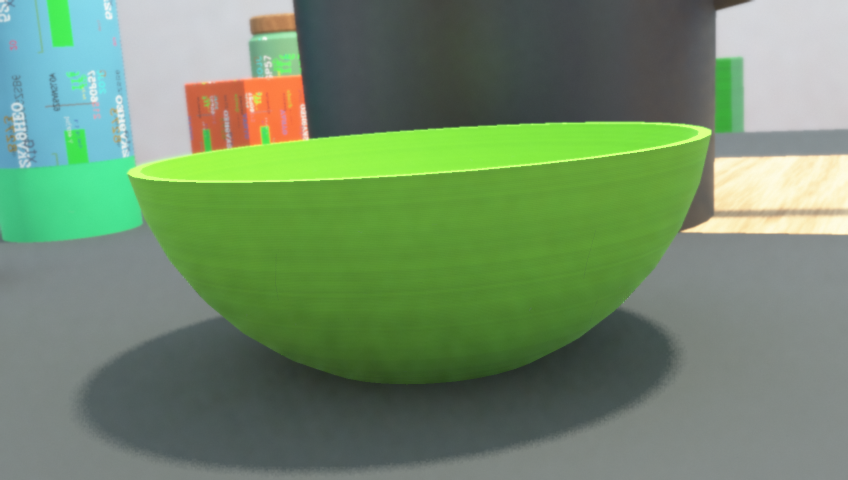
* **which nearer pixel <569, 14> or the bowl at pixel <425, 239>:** the bowl at pixel <425, 239>
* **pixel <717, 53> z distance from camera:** 126 inches
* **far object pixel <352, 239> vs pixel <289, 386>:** pixel <289, 386>
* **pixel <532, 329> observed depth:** 8 inches
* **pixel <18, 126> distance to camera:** 20 inches
